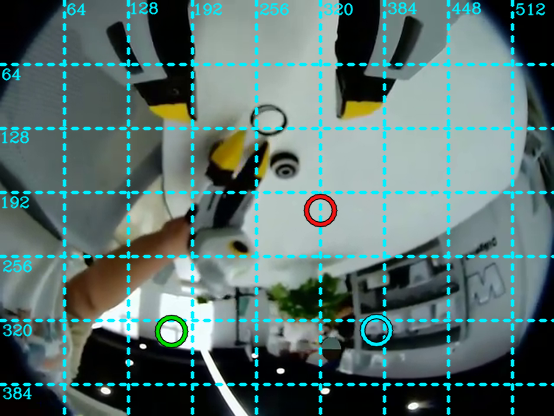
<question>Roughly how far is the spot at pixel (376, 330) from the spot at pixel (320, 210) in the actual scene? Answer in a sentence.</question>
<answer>Measured point to point, the spot at pixel (376, 330) and the spot at pixel (320, 210) are 2217 mm apart.</answer>
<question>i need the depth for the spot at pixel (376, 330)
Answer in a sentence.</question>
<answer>The estimated depth of the spot at pixel (376, 330) from the camera is 1541 mm.</answer>
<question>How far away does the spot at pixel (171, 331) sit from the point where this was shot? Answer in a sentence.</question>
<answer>The camera is separated from the spot at pixel (171, 331) by 3442 mm.</answer>
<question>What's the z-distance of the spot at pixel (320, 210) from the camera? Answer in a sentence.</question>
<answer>The z-distance from the camera to the spot at pixel (320, 210) is 405 mm.</answer>
